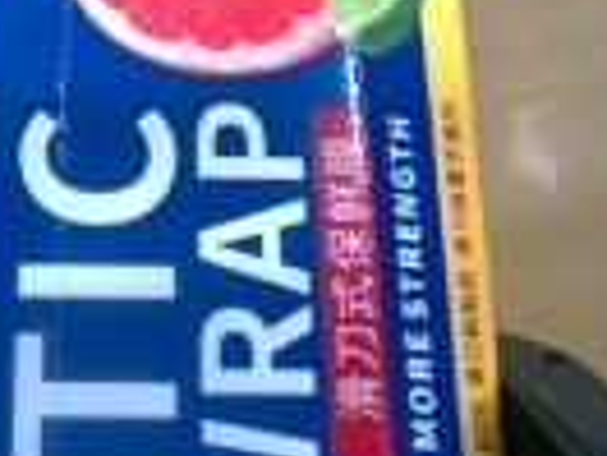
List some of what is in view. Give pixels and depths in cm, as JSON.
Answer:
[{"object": "plastic wrap box", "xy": [190, 430], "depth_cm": 8.4}]

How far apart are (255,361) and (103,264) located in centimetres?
1.6

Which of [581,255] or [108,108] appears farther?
[581,255]

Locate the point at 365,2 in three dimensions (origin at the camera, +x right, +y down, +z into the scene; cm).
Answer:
(0.5, -2.1, 10.2)

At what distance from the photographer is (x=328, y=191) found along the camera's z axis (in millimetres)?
95

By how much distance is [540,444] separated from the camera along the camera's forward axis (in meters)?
0.087

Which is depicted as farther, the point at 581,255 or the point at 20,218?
the point at 581,255

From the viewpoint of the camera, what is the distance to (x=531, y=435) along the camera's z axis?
8.8 cm

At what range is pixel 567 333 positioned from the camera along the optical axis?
0.173 m

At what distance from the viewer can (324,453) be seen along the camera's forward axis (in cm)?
8.6

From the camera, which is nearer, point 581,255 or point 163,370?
point 163,370

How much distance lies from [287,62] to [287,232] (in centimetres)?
1.7

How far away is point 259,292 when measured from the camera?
90 mm

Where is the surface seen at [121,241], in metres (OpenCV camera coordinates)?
(-0.016, 0.001, 0.089)

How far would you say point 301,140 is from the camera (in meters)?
0.096

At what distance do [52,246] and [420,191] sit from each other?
0.113ft

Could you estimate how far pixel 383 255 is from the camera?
9.4cm
